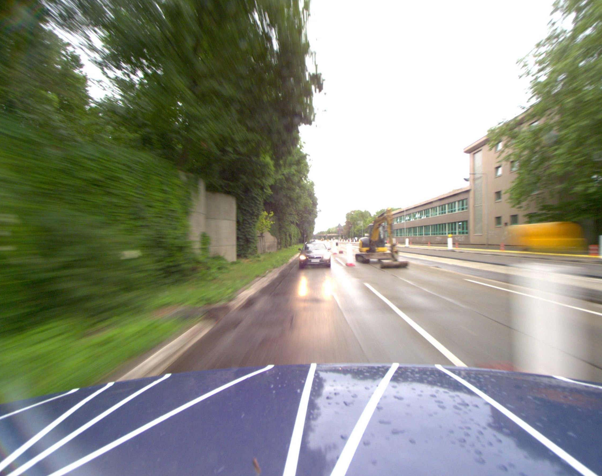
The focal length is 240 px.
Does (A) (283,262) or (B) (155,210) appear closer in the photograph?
(B) (155,210)

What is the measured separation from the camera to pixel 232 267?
43.8 ft

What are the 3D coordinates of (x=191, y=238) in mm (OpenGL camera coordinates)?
(-3910, -34, -8965)

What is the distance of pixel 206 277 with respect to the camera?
917 centimetres

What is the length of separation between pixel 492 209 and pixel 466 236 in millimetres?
7657

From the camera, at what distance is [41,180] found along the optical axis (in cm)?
634

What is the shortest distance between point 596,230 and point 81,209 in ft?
130

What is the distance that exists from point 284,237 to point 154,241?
27.4m

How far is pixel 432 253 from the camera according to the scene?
2059 centimetres

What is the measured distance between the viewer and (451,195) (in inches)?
1824

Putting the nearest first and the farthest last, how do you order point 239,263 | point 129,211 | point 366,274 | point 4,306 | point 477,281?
point 4,306
point 129,211
point 477,281
point 366,274
point 239,263

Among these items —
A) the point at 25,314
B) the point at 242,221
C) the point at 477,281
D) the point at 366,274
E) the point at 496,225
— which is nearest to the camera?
the point at 25,314

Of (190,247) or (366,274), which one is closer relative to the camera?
(190,247)

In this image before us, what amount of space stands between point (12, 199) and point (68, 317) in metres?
2.11

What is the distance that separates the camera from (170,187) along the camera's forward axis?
8.50 m

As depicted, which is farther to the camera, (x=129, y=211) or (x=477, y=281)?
(x=477, y=281)

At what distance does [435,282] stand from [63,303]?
404 inches

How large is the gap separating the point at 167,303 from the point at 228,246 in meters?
8.46

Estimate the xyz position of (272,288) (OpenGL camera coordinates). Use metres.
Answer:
(-0.97, -1.78, -8.56)

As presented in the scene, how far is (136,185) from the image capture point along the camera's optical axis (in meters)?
7.79

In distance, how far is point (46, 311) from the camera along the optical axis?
14.9 feet

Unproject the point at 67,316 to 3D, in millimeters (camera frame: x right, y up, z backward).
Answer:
(-4161, -1412, -4573)

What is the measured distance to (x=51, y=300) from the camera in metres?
4.70
